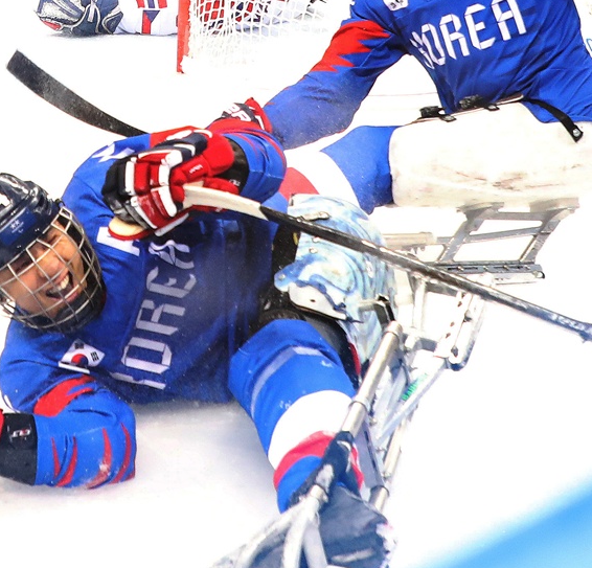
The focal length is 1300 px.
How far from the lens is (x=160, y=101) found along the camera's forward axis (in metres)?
4.25

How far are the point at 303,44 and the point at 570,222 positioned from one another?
1715 millimetres

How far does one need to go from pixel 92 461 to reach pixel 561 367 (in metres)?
0.92

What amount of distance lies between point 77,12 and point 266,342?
3.83 meters

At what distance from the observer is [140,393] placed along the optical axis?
2.00 meters

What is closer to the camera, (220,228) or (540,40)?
(220,228)

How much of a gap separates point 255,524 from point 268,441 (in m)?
0.12

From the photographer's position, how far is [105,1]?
216 inches

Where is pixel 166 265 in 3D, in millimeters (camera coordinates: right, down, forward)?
(-189, -28, 1891)

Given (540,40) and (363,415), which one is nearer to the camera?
(363,415)

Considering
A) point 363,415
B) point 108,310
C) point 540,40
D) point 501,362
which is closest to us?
point 363,415

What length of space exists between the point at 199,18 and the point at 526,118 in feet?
7.54

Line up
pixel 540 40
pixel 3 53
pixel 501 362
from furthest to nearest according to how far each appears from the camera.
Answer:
pixel 3 53
pixel 540 40
pixel 501 362

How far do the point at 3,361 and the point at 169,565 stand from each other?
0.44 metres

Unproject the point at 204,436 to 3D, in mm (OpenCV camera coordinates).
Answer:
(-142, 236, 2016)

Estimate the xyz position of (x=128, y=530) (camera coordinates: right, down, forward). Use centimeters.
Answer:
(-23, 33, 175)

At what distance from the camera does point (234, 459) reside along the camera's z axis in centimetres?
194

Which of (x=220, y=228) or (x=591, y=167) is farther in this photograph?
(x=591, y=167)

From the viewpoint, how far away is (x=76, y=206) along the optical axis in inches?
76.9

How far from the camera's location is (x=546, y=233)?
2.82 m

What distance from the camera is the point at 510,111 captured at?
8.88 feet

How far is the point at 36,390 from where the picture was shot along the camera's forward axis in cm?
187

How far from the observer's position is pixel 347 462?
4.92 feet
